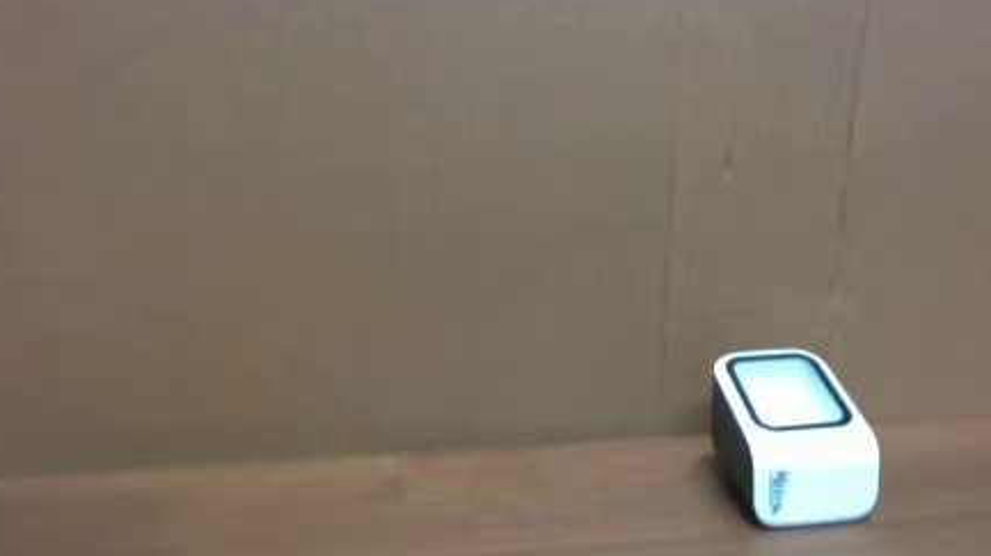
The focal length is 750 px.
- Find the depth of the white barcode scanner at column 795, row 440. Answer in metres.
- Around 0.498 metres
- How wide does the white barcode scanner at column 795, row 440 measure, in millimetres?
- Around 113 millimetres
